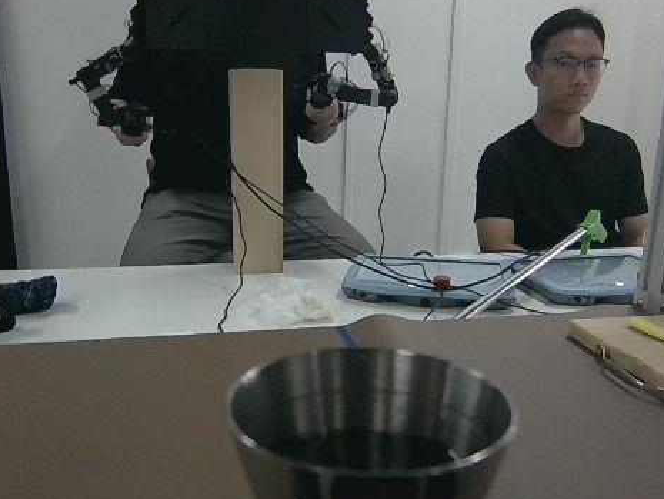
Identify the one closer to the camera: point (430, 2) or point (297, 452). Point (297, 452).
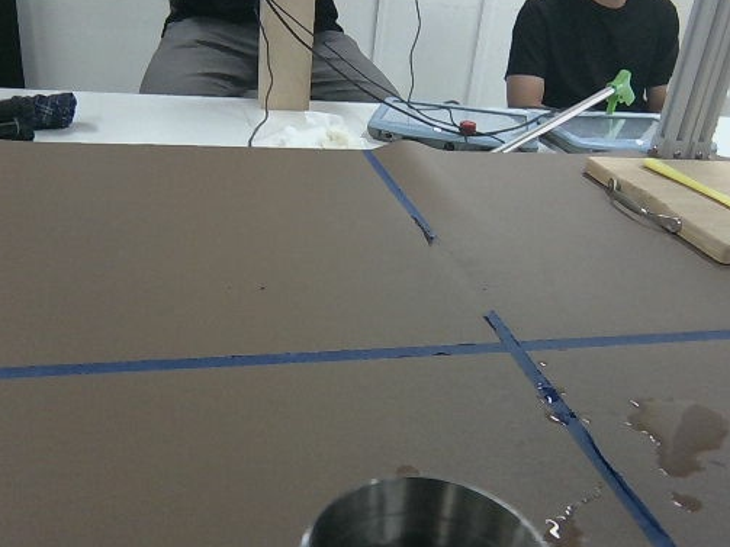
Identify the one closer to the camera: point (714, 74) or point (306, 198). Point (306, 198).
